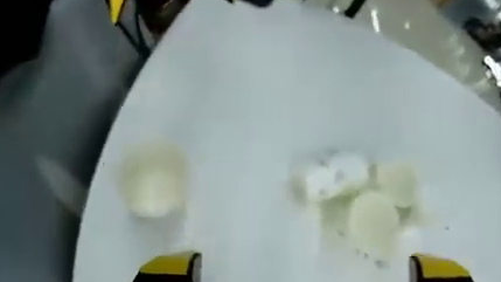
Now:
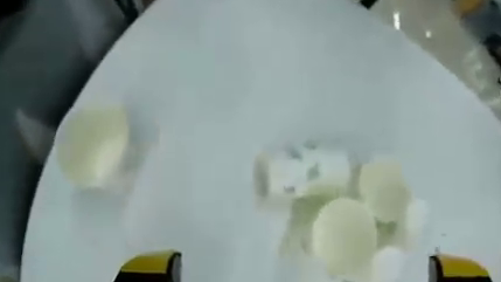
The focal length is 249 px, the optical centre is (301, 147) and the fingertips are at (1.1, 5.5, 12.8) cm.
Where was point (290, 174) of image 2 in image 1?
[321, 180]
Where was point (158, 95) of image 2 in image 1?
[189, 125]
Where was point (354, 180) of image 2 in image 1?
[372, 177]
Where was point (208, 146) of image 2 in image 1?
[245, 166]
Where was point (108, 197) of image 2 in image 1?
[165, 223]
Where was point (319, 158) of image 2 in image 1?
[341, 163]
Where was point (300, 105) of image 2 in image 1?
[314, 120]
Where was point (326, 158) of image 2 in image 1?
[346, 162]
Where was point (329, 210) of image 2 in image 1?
[360, 203]
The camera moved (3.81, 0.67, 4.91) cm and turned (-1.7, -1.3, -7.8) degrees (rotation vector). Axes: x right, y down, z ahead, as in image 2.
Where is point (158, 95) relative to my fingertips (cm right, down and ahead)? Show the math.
Same point in image 1: (189, 125)
Lens distortion: too large to triangulate
Depth by eye ≈ 26.4 cm
Right of the camera ≈ -17.5 cm
Down from the camera ≈ -6.4 cm
From the fingertips = (right, down, depth) - fingertips = (-17.5, -6.4, 26.4) - (1.1, 5.5, 12.8) = (-18.6, -11.9, 13.6) cm
Between the fingers? no
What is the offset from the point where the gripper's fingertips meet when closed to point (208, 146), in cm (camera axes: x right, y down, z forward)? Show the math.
Same point in image 1: (245, 166)
Lens distortion: too large to triangulate
Depth by eye ≈ 27.2 cm
Right of the camera ≈ -10.7 cm
Down from the camera ≈ -0.1 cm
From the fingertips = (right, down, depth) - fingertips = (-10.7, -0.1, 27.2) - (1.1, 5.5, 12.8) = (-11.8, -5.6, 14.4) cm
Between the fingers? no
